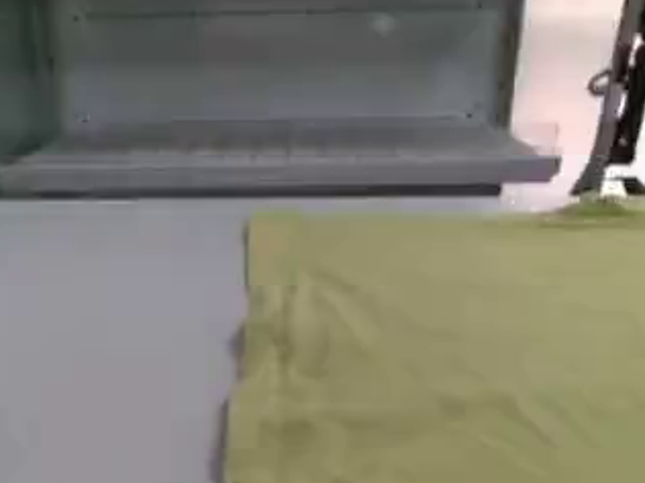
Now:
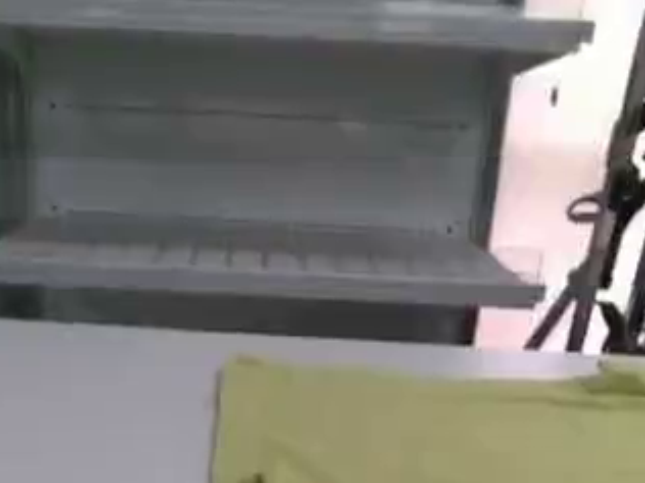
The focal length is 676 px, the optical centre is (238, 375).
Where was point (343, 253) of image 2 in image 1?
[364, 142]
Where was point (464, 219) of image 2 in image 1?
[483, 102]
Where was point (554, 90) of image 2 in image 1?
out of view
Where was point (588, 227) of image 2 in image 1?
[602, 99]
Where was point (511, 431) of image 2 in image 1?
[498, 249]
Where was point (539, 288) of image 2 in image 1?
[555, 160]
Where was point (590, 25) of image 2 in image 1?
out of view
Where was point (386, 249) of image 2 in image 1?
[406, 136]
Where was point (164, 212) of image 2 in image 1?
[189, 118]
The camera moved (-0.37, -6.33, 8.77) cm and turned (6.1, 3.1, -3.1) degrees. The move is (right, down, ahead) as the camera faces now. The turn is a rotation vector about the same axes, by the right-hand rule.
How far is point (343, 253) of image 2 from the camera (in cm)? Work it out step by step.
Match in image 1: (364, 142)
Lens distortion: small
With the camera's turn undone = (364, 142) rotated by (-6.1, -3.1, 3.1) degrees = (333, 227)
Parallax in y = 227 - 253 = -26 px
Pixels from centre = 227 - 375 = -148 px
Depth = (focal length × move down - pixels from centre × move ahead) / parallax = (676 × (-6.33) - (-148) × 8.77) / (-26) = (-4279.08 - (-1297.96)) / (-26) = -2981.12 / (-26) = 114.7 cm
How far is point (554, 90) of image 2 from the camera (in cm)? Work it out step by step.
Match in image 1: out of view, so can't triangulate
Depth by eye ≈ 128.0 cm
